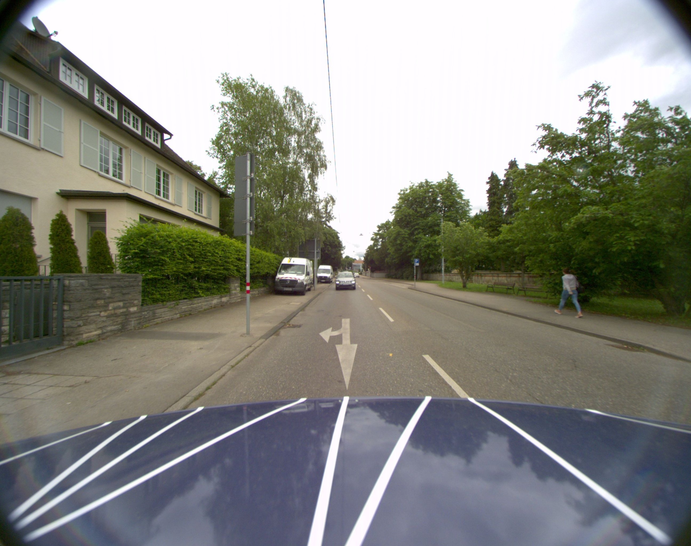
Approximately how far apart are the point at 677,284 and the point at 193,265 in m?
14.8

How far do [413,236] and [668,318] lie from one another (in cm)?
3421

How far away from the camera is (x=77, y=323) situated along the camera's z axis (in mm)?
4723

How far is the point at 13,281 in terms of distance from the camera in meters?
5.47

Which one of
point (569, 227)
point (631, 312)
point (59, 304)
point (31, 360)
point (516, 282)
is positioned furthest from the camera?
point (516, 282)

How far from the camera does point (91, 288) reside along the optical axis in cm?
497

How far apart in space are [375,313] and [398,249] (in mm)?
32046

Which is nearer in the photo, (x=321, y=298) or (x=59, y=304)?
(x=59, y=304)

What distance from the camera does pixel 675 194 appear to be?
6292 millimetres

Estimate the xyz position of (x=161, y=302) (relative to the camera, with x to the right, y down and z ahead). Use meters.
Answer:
(-5.45, 0.78, 7.12)

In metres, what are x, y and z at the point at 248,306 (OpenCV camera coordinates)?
(-4.61, 1.42, 11.37)

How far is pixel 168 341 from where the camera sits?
5724 millimetres

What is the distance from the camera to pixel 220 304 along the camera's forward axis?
1001 cm

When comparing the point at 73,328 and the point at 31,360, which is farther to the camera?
the point at 73,328

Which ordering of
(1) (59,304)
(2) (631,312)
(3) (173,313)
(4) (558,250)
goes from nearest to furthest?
(1) (59,304), (3) (173,313), (4) (558,250), (2) (631,312)

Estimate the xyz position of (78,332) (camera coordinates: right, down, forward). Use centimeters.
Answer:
(-527, 112, 476)

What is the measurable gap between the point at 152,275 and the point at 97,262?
2685 mm

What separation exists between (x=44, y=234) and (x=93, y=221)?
133 centimetres

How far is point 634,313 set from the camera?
1027cm

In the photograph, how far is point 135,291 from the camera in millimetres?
5990

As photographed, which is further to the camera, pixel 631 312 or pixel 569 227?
pixel 631 312

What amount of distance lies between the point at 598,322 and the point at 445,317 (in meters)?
5.19

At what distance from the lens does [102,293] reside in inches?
205
